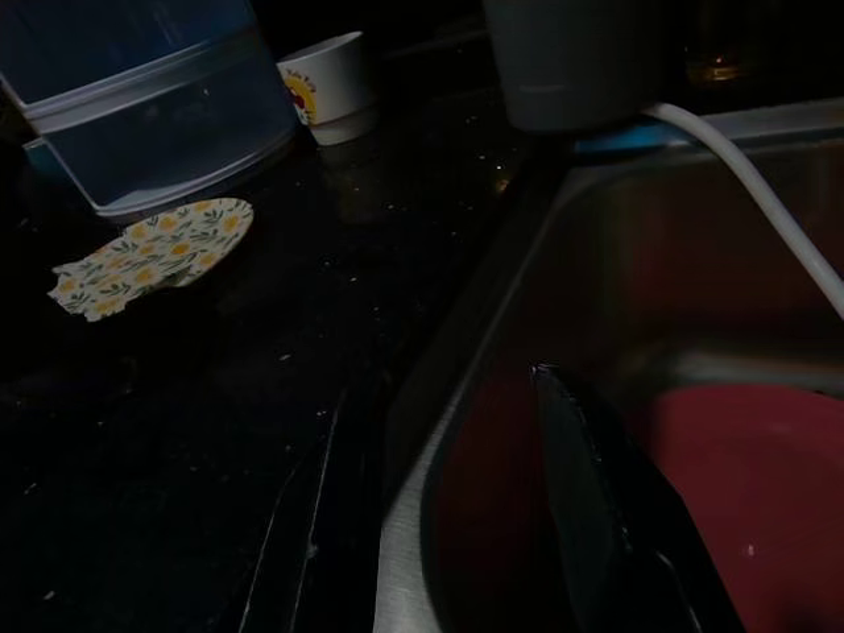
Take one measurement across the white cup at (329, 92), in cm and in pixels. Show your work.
Real size ≈ 7.7 cm
Edges: (295, 106), (370, 77)
Size in pixels = √((370 − 295)² + (106 − 77)²) = 80 px
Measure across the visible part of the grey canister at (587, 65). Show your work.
Real size ≈ 10.9 cm
Edges: (497, 65), (661, 65)
Size in pixels = 661 − 497 = 164 px
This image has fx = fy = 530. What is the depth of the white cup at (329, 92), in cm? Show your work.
Distance = focal length × real size / size in pixels = 530 × 7.7 / 80 = 51.0 cm
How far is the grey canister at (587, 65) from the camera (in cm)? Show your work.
Distance = focal length × real size / size in pixels = 530 × 10.9 / 164 = 35.2 cm
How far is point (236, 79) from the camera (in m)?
0.50
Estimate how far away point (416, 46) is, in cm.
52.6
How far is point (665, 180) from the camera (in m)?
0.36
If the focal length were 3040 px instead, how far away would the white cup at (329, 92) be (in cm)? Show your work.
Distance = focal length × real size / size in pixels = 3040 × 7.7 / 80 = 292.6 cm
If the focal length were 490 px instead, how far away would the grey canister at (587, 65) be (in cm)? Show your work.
Distance = focal length × real size / size in pixels = 490 × 10.9 / 164 = 32.6 cm
